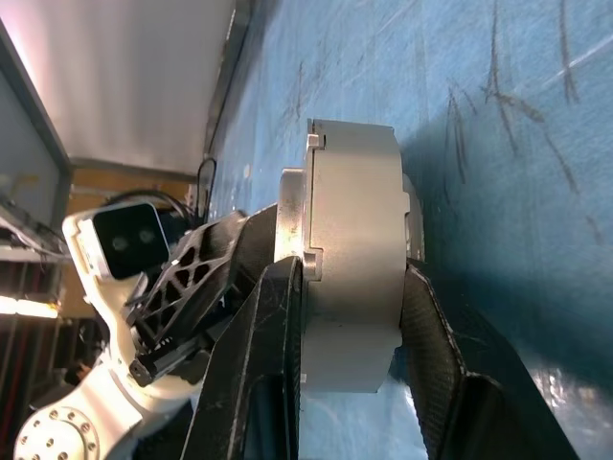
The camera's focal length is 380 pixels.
Question: Depth of the housing at pixel x=350, y=260 from the viewer?
Answer: Looks like 8.9 cm.

Question: What's the depth of the surface at x=394, y=226 in this frame?
Answer: Estimated at 9.1 cm.

Question: Compute the depth of the surface at x=553, y=372 in camera coordinates.
Answer: 8.5 cm, roughly.

Question: Would the surface at x=352, y=37 be farther from the viewpoint than the surface at x=499, y=63? Reply YES or NO.
Answer: YES

Question: How far away does the surface at x=581, y=274 sit from the point where this was shot?
Answer: 8.3 cm.

Question: Roughly how much farther back than the surface at x=230, y=371 is the surface at x=497, y=277?
Answer: By about 3.9 cm.

Question: What's the spatial distance between the surface at x=499, y=63 and the housing at pixel x=350, y=260?
Answer: ~7.9 cm

